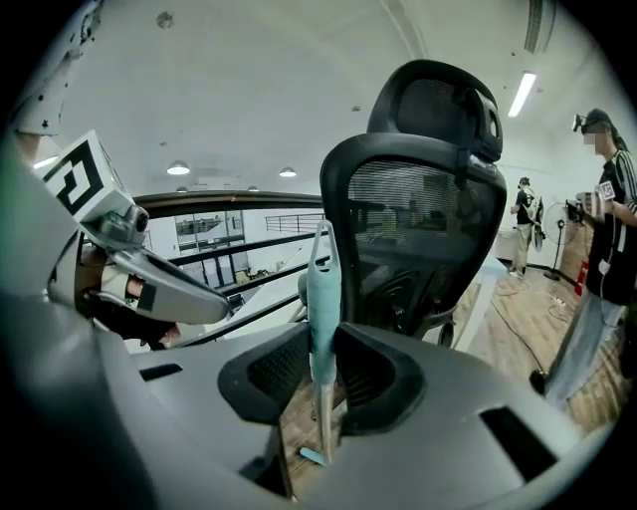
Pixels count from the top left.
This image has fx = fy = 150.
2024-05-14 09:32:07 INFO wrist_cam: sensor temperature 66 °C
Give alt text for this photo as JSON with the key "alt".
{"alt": "Fisheye view from a gripper in a bright indoor space, with a black mesh office chair ahead and two people in caps on the right"}
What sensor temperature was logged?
66 °C
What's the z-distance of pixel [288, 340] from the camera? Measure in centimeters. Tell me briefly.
Depth: 8.2cm.
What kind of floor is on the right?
Wood-look flooring
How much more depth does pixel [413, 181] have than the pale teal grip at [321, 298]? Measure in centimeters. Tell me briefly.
Around 10.4cm, I think.
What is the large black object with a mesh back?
An office chair
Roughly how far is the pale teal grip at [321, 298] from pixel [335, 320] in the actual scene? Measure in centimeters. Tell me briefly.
The distance is about 2.1cm.
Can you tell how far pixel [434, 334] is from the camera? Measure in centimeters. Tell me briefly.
It's roughly 30.1cm from the lens.
